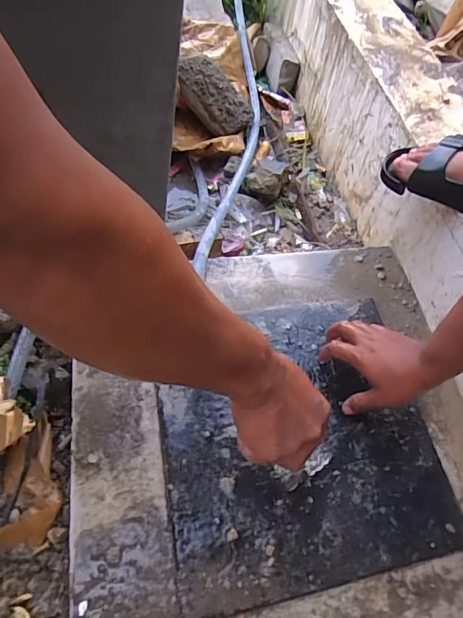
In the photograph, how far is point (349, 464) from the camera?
1.811 feet

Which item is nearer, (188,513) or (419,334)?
(188,513)

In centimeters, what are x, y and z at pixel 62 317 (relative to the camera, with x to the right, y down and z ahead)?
(-8.7, 0.3, 23.5)

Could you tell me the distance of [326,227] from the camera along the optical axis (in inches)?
34.27

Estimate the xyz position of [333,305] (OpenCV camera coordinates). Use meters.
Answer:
(0.159, -0.009, 0.674)

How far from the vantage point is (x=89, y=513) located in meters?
0.504

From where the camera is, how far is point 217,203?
0.921 m

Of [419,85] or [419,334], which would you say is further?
[419,85]

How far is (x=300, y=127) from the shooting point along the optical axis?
1068 millimetres

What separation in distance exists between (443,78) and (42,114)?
826 millimetres

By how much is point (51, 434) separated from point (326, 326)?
15.48 inches

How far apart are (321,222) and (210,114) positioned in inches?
13.33

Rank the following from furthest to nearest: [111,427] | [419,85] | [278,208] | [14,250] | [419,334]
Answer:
[278,208], [419,85], [419,334], [111,427], [14,250]

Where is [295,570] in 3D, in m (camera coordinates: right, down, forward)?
(0.071, 0.275, 0.489)

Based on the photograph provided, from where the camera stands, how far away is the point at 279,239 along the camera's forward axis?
84.7 centimetres

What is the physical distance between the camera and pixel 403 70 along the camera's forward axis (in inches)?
30.49

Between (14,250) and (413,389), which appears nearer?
(14,250)

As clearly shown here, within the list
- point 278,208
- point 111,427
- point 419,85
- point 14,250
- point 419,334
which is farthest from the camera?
point 278,208

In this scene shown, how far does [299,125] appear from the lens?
42.07 inches

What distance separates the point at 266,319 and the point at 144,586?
343 millimetres

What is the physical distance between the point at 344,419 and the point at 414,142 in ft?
1.433

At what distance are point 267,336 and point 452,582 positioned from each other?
0.353 metres

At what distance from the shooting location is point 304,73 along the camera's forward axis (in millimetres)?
1074
